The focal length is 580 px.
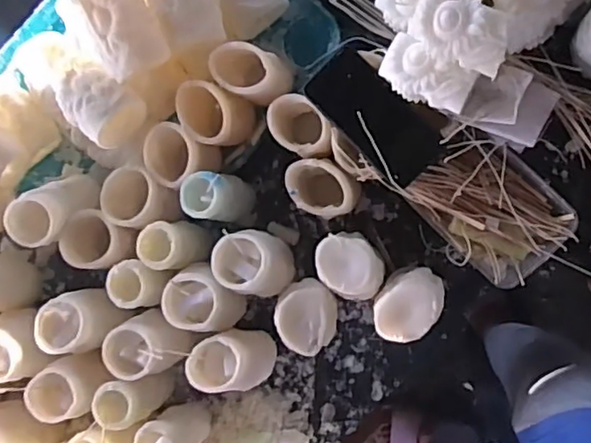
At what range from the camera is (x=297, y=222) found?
720 millimetres

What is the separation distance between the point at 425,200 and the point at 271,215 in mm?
201

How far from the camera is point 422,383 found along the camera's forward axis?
1302 millimetres

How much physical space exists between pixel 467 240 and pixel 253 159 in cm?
28.0

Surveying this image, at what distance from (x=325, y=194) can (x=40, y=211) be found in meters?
0.328

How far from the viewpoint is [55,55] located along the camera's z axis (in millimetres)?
736

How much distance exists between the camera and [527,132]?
56.2cm

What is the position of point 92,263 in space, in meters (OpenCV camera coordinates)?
(-0.226, 0.044, 0.705)

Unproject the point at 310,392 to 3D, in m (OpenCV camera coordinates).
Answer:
(0.025, 0.202, 0.717)

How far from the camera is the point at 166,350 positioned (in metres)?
0.659

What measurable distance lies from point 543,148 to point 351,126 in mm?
211

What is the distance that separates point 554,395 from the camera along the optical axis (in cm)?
60.0

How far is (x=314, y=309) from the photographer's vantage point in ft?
2.044

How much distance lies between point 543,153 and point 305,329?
319 mm

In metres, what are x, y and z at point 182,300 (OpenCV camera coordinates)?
(-0.114, 0.081, 0.648)

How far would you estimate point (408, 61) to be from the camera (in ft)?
1.855

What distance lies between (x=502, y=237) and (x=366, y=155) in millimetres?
169

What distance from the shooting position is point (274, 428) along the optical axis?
2.349 ft
